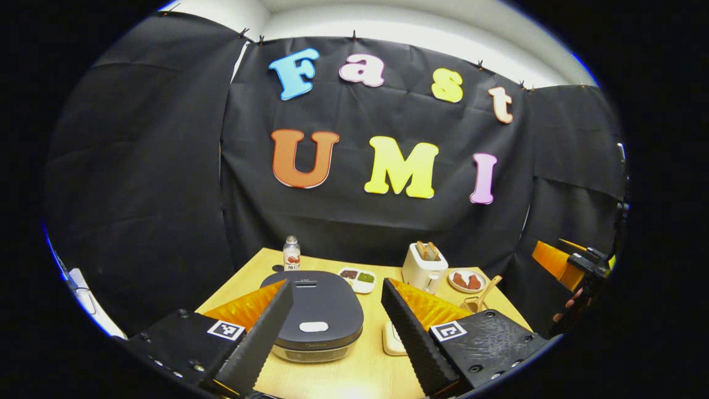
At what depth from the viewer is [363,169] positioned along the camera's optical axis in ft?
2.845

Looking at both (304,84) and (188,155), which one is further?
(304,84)

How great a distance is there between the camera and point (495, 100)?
2.421 ft

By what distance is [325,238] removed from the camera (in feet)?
3.002

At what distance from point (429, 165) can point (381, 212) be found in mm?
341

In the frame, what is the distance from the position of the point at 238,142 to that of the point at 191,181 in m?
0.313

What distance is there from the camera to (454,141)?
84.4 cm

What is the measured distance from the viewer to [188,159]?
0.605 meters

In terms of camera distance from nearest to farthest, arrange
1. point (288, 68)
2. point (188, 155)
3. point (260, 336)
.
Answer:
point (260, 336) → point (188, 155) → point (288, 68)

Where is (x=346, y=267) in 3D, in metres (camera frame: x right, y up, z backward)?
(-0.030, -0.327, -0.794)

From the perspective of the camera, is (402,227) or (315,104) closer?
(315,104)

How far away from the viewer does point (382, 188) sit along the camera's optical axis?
2.908 feet

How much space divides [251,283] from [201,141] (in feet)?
2.356

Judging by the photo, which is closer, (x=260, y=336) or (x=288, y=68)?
(x=260, y=336)

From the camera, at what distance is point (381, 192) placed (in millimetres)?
890

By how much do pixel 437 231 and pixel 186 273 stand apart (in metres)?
1.258

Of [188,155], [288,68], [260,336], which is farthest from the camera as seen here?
[288,68]

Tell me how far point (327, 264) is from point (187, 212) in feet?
2.250

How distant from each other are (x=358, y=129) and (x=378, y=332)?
2.864ft

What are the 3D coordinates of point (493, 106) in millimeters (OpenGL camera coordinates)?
(757, 562, -753)

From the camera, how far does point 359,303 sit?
34.3 centimetres

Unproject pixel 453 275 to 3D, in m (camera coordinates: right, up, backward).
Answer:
(0.437, -0.376, -0.734)

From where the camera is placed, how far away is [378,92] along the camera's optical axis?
0.786m
